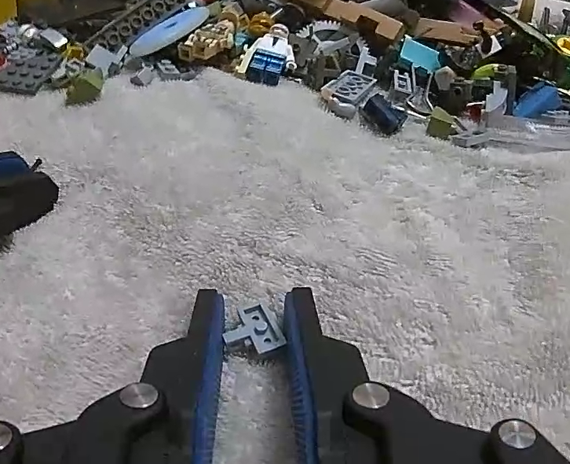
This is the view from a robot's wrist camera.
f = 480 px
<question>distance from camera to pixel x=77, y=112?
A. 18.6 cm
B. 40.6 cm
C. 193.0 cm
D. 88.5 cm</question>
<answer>A</answer>
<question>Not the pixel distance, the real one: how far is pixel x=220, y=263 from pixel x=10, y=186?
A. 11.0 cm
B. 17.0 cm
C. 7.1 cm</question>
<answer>C</answer>
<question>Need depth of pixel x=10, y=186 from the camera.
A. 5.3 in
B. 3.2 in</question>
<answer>A</answer>
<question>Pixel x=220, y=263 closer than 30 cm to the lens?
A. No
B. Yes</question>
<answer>B</answer>
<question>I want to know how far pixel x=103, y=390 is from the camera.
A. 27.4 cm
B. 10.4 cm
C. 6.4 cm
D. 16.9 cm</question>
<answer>B</answer>
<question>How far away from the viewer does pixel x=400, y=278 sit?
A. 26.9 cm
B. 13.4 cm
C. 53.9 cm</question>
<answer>B</answer>
